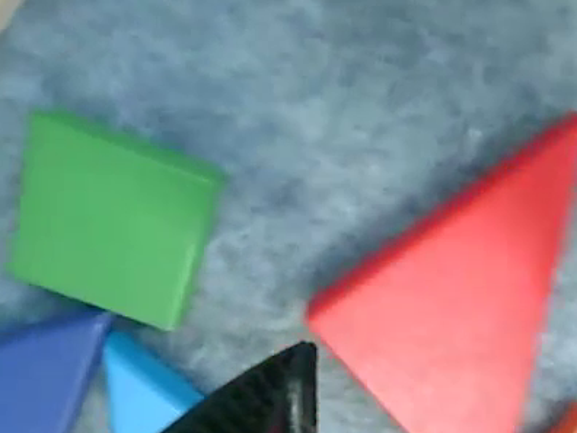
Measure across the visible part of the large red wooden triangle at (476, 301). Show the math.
Real size ~ 4.0 cm
Opposite edges: (353, 271), (544, 318)
Size in the image = sqrt((544 - 353)**2 + (318 - 271)**2) = 197 px
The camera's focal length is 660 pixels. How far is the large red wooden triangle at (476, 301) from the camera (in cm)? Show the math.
Depth = focal length * real size / size in the image = 660 * 4.0 / 197 = 13.4 cm
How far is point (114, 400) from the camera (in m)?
0.144
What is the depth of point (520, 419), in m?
0.156
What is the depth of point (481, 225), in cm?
12.8
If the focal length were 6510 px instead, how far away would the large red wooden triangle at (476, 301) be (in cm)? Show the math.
Depth = focal length * real size / size in the image = 6510 * 4.0 / 197 = 132.2 cm
